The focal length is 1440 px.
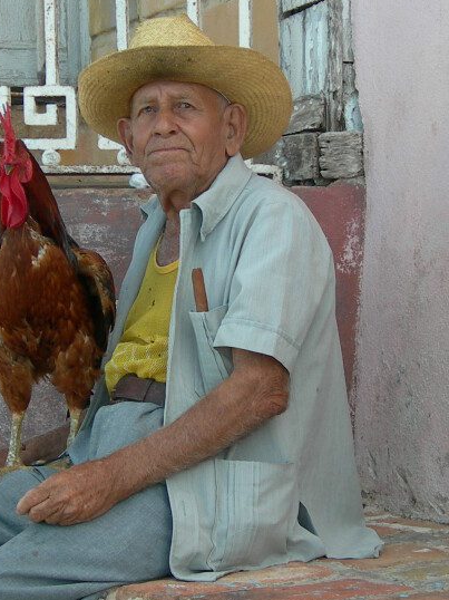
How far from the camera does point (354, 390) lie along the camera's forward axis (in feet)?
12.8

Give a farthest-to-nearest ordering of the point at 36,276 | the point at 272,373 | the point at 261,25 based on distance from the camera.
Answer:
the point at 261,25, the point at 36,276, the point at 272,373

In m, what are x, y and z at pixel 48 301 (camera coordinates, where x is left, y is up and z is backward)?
(0.42, 0.00, -3.40)

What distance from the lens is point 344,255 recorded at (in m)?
3.87

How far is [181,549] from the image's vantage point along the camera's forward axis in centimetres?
284

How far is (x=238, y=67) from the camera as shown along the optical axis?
10.5 ft

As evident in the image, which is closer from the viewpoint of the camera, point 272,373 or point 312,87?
point 272,373

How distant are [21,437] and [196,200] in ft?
3.19

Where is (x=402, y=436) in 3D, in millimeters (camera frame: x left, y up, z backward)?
(-457, -350, -3671)

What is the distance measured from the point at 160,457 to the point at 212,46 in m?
0.92

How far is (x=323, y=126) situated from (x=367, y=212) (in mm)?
272

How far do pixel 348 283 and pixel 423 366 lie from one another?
0.41 metres

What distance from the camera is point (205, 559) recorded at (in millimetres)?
2870

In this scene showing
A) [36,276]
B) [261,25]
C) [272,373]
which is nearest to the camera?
[272,373]

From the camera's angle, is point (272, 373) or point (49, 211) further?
point (49, 211)

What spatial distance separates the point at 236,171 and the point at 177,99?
0.22 m

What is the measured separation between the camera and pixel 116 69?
10.8 ft

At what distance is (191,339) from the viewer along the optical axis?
9.98 ft

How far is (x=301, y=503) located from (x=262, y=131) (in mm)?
900

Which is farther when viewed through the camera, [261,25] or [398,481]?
[261,25]

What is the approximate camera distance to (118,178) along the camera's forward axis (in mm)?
4145

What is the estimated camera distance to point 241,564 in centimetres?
291

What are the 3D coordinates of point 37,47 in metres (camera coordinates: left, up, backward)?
(0.78, 1.05, -6.01)
